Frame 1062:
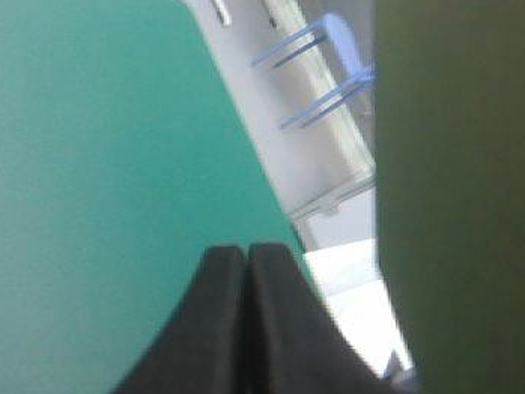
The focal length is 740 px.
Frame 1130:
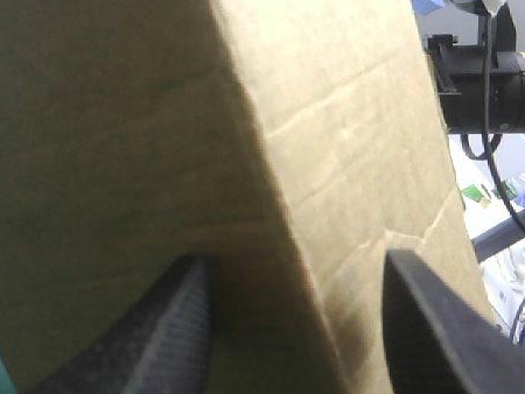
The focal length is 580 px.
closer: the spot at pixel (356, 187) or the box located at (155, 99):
box located at (155, 99)
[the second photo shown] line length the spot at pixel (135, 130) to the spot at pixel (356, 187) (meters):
0.06
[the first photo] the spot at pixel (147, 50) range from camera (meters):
0.76
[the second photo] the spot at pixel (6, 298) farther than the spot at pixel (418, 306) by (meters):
0.05
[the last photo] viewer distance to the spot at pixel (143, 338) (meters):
0.09
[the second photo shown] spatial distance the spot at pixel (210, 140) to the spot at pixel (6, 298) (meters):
0.07
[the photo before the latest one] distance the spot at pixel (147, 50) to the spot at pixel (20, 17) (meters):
0.19
